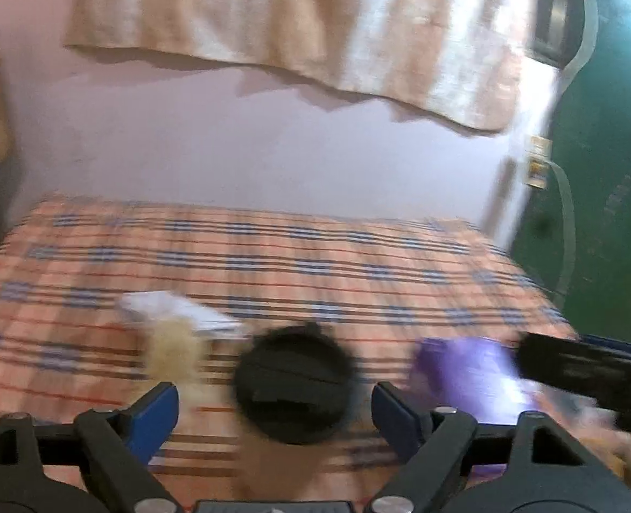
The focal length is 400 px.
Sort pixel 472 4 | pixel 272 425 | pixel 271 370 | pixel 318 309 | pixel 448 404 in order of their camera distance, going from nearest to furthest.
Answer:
pixel 272 425 → pixel 271 370 → pixel 448 404 → pixel 318 309 → pixel 472 4

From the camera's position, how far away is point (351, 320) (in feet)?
1.59

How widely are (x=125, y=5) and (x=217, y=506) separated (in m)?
1.07

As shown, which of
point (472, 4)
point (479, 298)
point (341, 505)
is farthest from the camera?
point (472, 4)

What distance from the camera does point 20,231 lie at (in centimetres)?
50.7

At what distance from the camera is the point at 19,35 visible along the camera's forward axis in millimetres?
775

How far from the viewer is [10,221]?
40.44 inches

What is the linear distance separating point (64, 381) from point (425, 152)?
3.627 ft

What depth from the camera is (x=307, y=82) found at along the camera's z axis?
3.335ft

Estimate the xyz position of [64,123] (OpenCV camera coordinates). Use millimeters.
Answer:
(-693, -398, 941)

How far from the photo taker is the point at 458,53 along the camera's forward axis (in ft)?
3.31

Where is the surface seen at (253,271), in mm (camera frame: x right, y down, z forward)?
(-83, 20, 535)

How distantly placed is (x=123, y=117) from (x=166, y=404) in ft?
3.51

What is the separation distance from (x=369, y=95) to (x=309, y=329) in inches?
37.54

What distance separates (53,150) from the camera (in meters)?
0.97

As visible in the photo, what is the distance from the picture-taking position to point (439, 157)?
117.1 cm

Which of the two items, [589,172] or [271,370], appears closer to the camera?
[271,370]

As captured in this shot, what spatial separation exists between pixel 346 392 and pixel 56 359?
296 millimetres

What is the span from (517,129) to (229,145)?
0.91m

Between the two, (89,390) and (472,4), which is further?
(472,4)

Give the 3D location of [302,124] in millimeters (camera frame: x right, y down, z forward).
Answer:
(-31, -364, 1071)

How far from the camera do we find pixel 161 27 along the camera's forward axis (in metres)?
0.83

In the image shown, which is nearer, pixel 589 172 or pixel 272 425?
pixel 272 425
